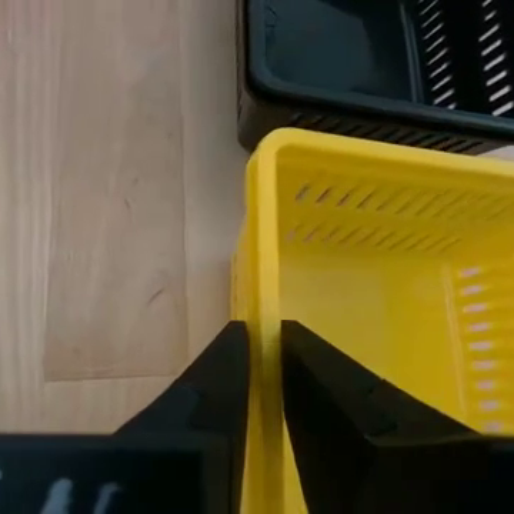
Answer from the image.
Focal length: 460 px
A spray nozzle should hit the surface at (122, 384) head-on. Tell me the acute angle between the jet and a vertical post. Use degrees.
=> Approximately 0°
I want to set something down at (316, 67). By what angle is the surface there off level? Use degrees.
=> Approximately 1°
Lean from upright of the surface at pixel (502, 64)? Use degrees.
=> Approximately 8°
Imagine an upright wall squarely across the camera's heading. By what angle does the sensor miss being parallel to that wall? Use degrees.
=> Approximately 64°
